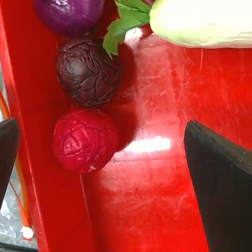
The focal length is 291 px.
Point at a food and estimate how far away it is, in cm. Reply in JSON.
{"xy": [83, 141], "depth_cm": 26.1}
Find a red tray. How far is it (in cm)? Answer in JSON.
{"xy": [178, 160], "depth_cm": 29.5}
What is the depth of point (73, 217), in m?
0.320
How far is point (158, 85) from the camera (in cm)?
29.3
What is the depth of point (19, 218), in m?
0.395
